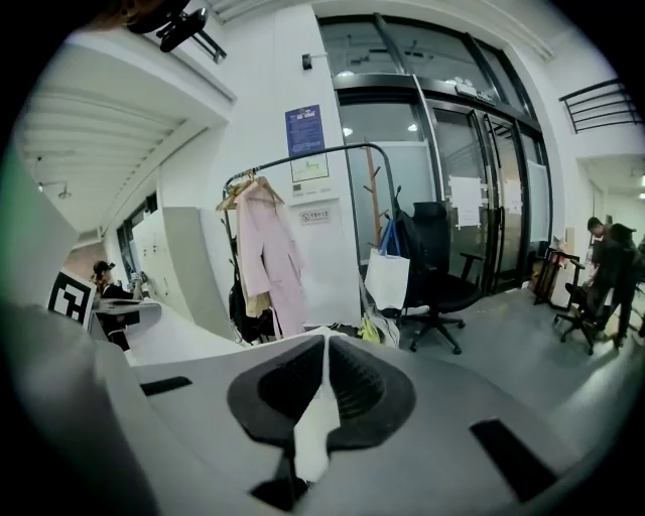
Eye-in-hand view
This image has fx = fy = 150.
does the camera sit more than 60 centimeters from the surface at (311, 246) yes
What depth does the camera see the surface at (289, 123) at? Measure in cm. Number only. 101
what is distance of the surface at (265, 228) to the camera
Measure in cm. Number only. 78
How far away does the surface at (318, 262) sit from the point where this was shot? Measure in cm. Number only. 133
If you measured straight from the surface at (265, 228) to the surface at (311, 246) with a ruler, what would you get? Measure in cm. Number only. 57
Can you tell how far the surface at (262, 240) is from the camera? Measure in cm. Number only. 73
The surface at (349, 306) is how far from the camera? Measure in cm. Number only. 139
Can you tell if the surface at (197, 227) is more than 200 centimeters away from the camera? no
